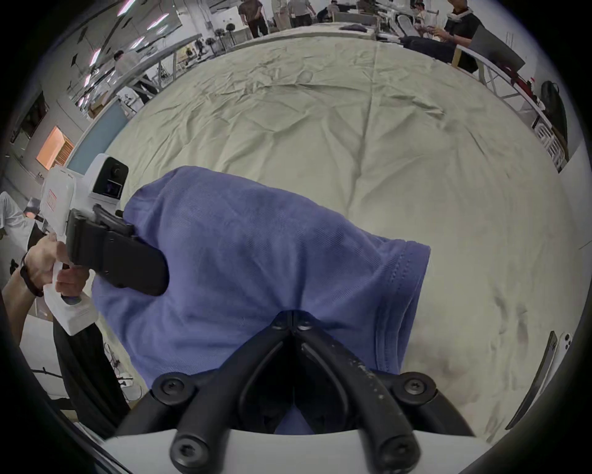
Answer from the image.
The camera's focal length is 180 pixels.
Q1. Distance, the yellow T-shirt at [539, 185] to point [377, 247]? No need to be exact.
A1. I can't see the yellow T-shirt here.

